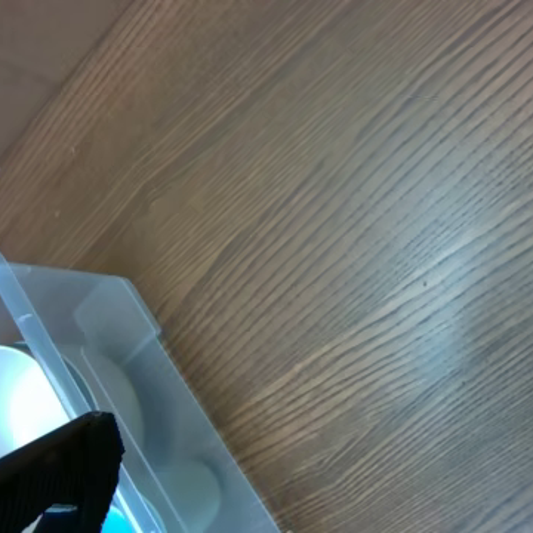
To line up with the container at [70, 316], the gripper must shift left.
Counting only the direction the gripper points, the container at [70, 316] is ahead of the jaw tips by 0.25 meters.
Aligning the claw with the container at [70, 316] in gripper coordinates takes 0.21 meters to the left and 0.12 meters down.
